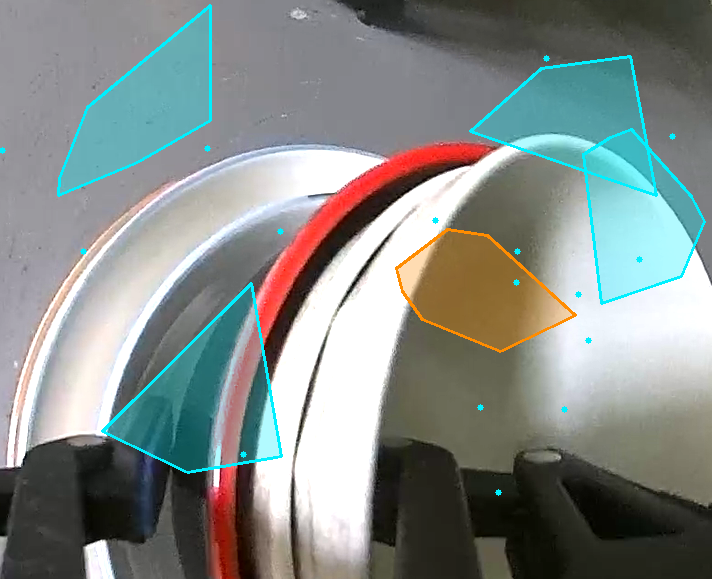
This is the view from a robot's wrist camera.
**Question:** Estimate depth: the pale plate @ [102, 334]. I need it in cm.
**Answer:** 16.6 cm

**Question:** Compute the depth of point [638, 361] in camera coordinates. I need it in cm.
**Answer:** 19.1 cm

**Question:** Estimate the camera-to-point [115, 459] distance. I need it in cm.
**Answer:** 9.9 cm

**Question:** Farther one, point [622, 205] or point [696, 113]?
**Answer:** point [696, 113]

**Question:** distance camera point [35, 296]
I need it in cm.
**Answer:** 19.6 cm

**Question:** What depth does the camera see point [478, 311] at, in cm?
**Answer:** 18.9 cm

